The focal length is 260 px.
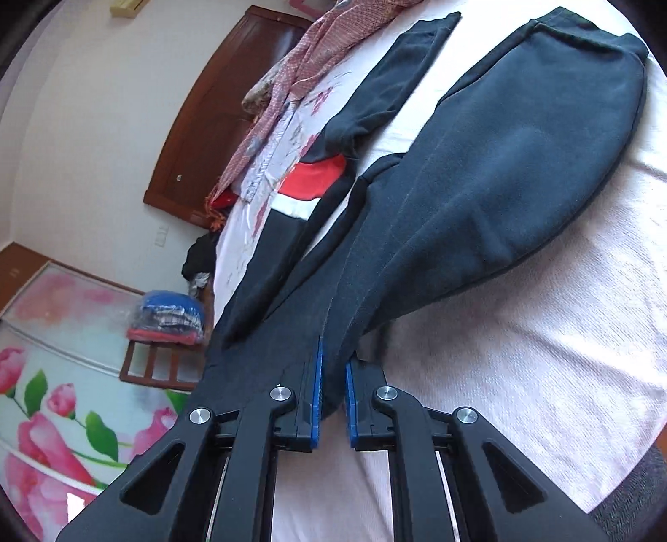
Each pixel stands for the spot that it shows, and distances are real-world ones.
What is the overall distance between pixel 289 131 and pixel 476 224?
84.7 centimetres

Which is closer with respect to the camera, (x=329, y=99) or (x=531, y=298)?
(x=531, y=298)

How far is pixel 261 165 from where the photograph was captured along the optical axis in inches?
36.91

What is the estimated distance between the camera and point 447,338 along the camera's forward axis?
151 millimetres

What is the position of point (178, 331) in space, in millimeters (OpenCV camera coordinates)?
(-852, 326, 1230)

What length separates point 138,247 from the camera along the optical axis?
166.4 cm

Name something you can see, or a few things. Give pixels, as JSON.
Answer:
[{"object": "floral wardrobe door", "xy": [58, 398]}]

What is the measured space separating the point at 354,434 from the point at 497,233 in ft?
0.326

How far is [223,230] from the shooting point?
134.3cm

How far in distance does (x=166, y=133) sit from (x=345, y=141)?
1913mm

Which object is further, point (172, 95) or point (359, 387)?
point (172, 95)

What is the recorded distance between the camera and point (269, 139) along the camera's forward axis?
97.8cm

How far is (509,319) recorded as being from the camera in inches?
4.75

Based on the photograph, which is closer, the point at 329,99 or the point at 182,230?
the point at 329,99

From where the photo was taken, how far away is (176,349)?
126.4 centimetres

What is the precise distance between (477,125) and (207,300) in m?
1.523

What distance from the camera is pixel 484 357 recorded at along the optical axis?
4.99 inches

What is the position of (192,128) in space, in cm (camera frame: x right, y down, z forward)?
(-101.2, -104.6, 148.3)
